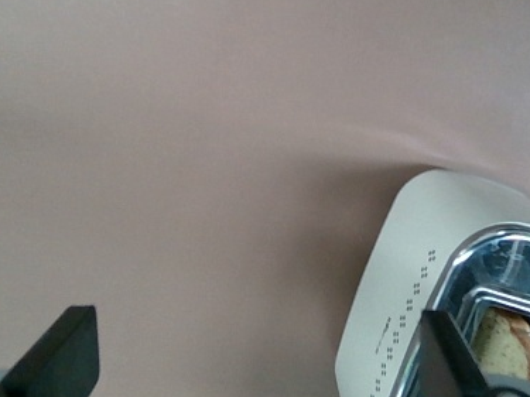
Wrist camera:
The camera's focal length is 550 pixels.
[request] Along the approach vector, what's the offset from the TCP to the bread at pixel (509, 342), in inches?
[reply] Something like 6.9in.
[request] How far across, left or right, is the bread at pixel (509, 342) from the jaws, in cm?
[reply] 14.7cm right, roughly.
